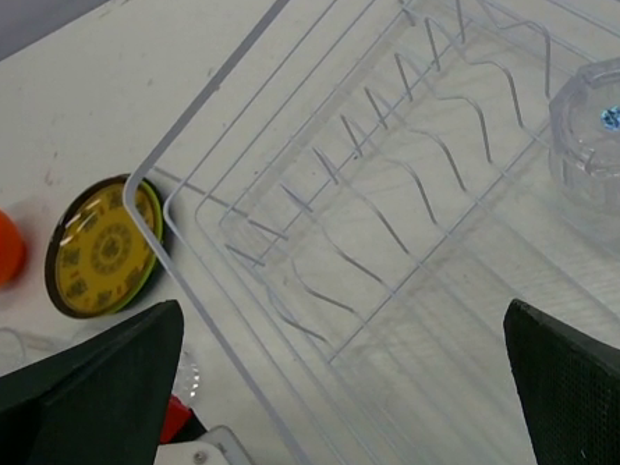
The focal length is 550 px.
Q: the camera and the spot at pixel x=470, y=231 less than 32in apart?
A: Yes
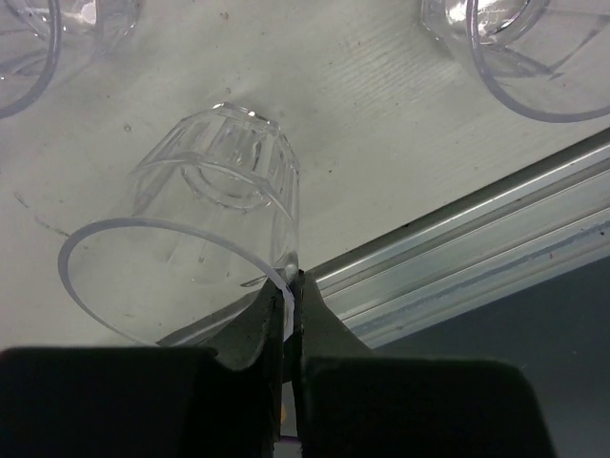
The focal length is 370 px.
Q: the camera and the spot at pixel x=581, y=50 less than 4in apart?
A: No
